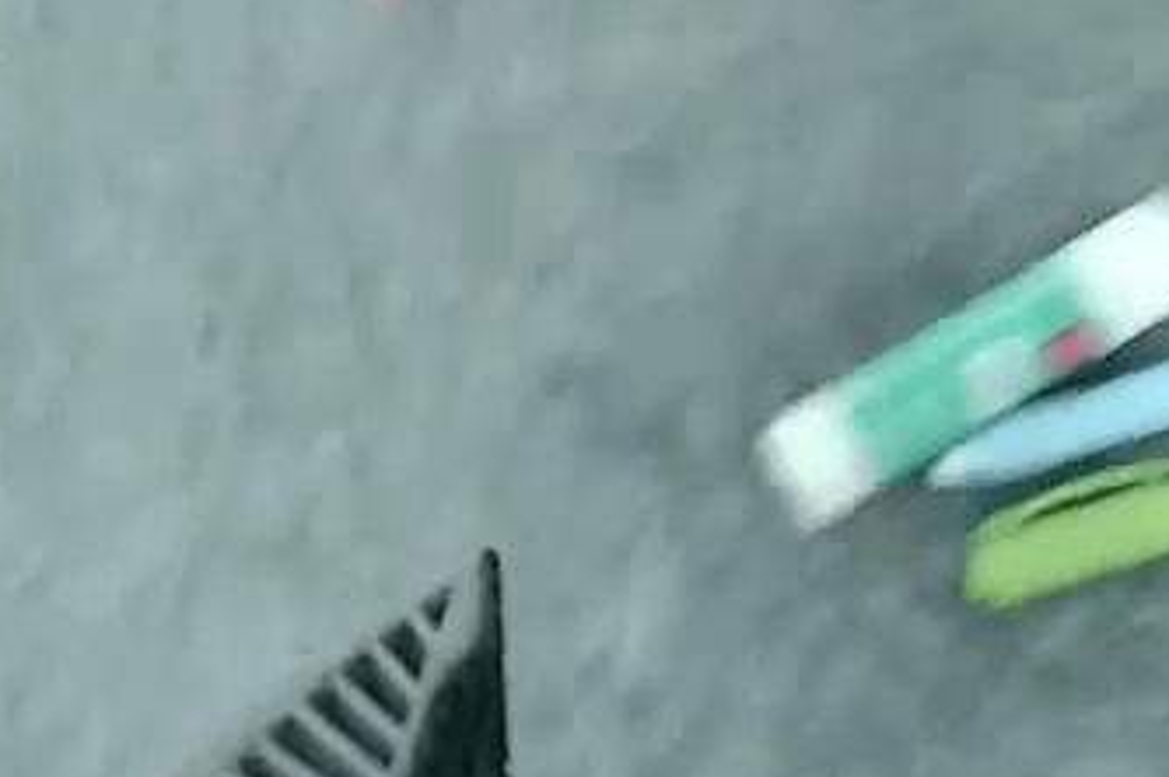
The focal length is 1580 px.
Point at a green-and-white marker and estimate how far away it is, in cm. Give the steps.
Location: (869, 428)
Edge pixels: (966, 310), (1022, 402)
Size in pixels = sqrt((1022 - 966)**2 + (402 - 310)**2) = 108 px
True size ~ 1.9 cm
Distance = focal length * true size / size in pixels = 1580 * 1.9 / 108 = 27.8 cm
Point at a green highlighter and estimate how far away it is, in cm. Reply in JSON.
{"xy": [1125, 516], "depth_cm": 25.7}
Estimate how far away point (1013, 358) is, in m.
0.27
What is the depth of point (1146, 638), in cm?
25.9
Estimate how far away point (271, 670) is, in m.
0.29
